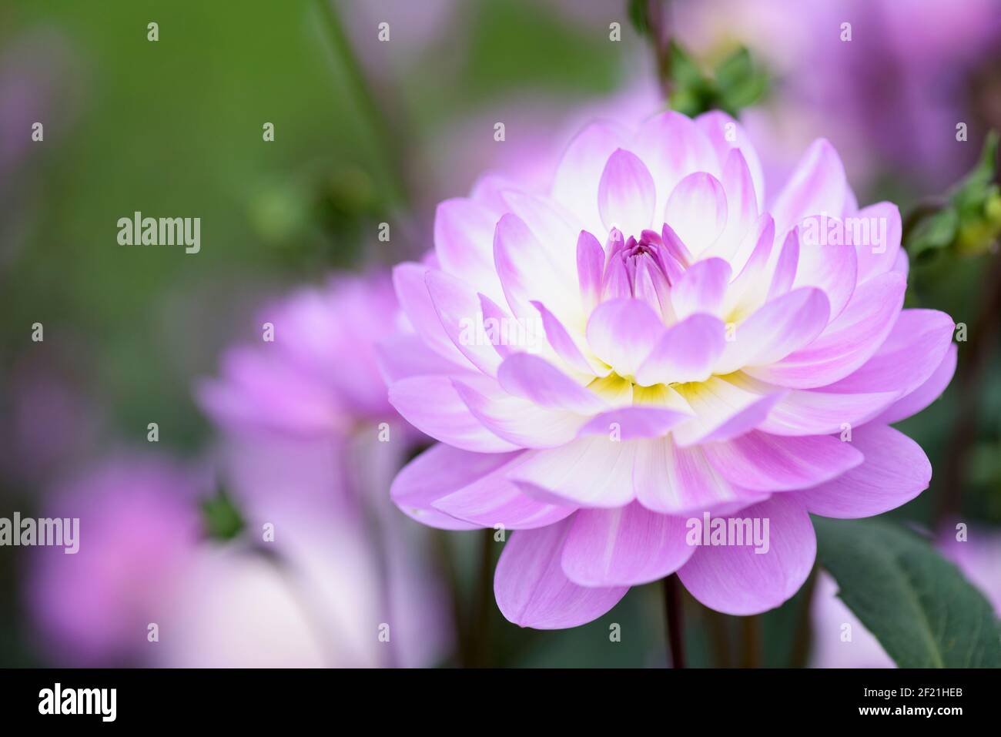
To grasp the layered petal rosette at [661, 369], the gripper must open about 11cm.
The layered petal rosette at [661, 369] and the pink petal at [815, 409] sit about 3cm from each other.
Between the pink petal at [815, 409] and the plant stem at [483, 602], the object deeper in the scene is the plant stem.
